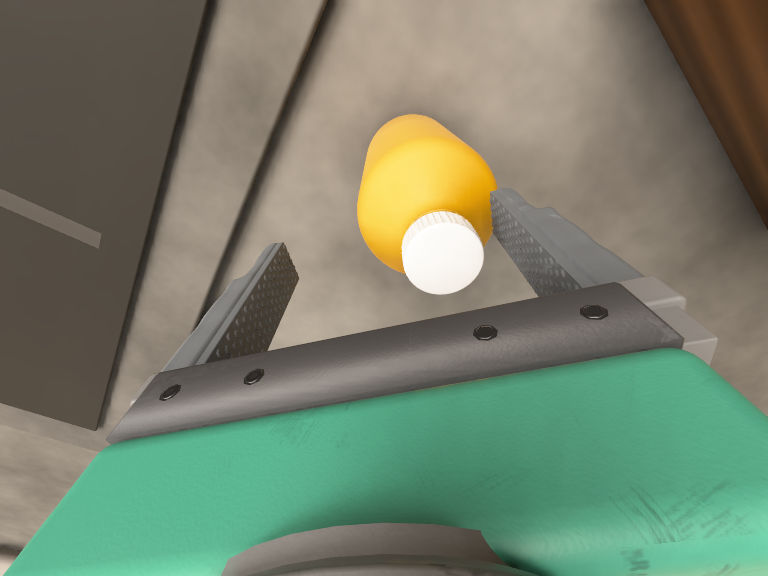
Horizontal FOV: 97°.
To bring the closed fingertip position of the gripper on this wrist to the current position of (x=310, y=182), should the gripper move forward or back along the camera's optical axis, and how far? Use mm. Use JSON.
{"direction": "forward", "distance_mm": 173}

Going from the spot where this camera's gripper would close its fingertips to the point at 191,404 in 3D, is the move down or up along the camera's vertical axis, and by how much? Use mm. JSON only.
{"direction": "down", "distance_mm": 52}

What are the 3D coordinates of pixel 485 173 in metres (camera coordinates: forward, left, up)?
(0.194, -0.058, 0.065)

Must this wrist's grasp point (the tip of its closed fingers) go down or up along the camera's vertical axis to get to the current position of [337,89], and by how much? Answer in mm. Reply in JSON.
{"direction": "up", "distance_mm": 155}

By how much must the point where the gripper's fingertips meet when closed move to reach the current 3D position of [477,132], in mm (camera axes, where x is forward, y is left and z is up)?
(148, -89, 125)

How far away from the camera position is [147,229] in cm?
35.6

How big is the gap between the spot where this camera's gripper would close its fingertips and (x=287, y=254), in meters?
0.055

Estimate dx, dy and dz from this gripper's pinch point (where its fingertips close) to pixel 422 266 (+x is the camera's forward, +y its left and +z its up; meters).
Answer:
(-0.023, -0.016, -0.017)

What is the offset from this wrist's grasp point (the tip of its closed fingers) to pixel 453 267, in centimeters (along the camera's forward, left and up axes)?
(-2.3, -3.1, -1.7)

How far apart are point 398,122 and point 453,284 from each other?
179 mm

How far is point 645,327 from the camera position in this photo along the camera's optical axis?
0.059 meters

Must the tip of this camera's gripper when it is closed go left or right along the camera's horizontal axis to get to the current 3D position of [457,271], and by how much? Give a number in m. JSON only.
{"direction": "right", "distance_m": 0.033}

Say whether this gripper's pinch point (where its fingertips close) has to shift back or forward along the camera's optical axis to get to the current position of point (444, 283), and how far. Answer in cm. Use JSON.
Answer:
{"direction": "back", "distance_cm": 1.8}

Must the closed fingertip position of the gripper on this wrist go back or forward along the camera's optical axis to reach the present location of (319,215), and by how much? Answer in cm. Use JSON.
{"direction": "forward", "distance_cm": 19.1}

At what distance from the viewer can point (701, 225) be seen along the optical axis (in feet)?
1.257

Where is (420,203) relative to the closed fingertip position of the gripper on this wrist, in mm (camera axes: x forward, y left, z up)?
(-4, -17, 18)

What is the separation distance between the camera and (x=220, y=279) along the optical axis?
0.417 meters

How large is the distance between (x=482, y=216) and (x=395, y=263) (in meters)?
0.059

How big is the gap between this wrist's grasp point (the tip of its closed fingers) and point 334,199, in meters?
0.202

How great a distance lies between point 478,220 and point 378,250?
63 mm
